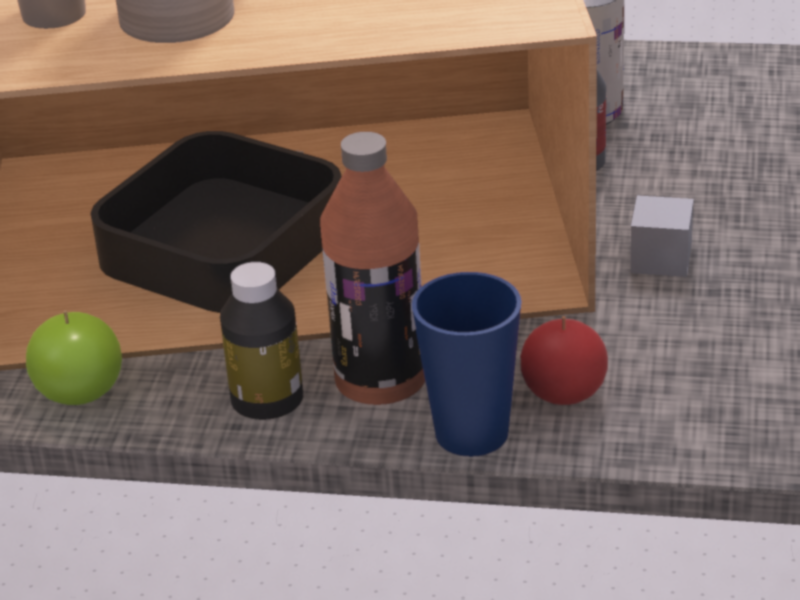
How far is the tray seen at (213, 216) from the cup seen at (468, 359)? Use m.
0.38 metres.
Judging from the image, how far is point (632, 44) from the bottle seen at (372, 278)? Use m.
0.58 metres.
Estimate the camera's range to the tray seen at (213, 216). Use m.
1.60 metres.
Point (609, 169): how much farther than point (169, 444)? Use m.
0.27 metres.
